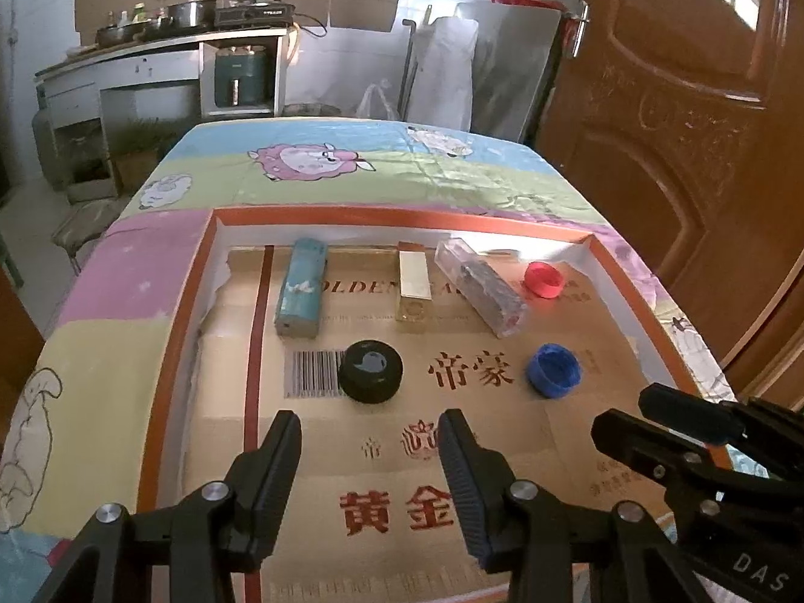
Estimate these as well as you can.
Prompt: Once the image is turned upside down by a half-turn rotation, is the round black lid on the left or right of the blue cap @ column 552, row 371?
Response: Right.

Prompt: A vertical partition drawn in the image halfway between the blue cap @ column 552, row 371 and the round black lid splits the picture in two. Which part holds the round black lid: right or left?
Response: Left.

